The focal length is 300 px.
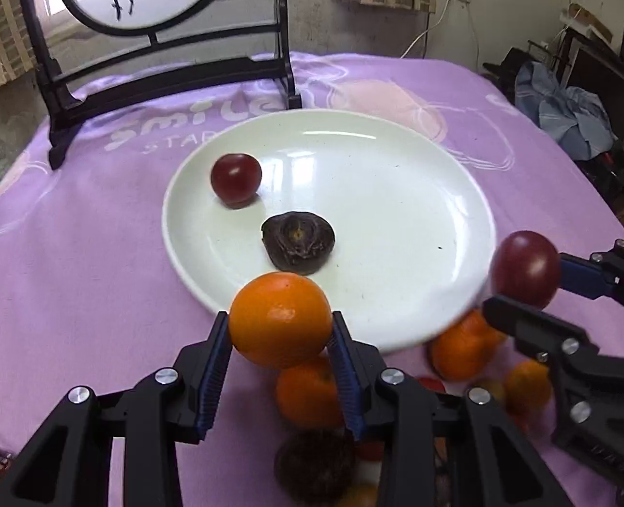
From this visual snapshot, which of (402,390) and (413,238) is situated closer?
(402,390)

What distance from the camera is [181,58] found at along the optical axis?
767 millimetres

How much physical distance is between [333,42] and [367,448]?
3.651 ft

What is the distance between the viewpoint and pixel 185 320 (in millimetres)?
179

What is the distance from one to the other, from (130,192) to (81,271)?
93mm

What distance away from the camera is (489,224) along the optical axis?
7.77 inches

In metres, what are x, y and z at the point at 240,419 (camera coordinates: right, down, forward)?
(-0.038, 0.094, 0.146)

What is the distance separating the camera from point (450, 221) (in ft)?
0.759

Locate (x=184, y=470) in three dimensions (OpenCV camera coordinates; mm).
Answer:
(-67, 124, 123)

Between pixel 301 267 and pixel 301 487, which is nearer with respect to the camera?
pixel 301 487

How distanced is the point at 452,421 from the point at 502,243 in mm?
91

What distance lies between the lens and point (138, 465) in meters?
0.041

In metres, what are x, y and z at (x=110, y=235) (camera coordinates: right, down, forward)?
(-0.173, -0.015, 0.213)

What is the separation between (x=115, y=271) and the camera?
0.195 m

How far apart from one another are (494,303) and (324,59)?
1.605 ft

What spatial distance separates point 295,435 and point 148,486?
0.360 feet

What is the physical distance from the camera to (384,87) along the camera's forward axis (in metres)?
0.377

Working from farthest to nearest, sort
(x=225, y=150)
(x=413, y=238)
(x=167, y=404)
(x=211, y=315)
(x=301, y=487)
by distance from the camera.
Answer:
(x=225, y=150) > (x=413, y=238) > (x=211, y=315) > (x=301, y=487) > (x=167, y=404)

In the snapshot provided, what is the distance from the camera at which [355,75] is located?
40.4 cm

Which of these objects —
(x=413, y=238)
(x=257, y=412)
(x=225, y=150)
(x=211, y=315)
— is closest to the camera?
(x=257, y=412)

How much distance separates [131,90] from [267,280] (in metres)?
0.383

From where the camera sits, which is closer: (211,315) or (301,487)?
(301,487)

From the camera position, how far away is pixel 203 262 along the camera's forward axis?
18.7 centimetres
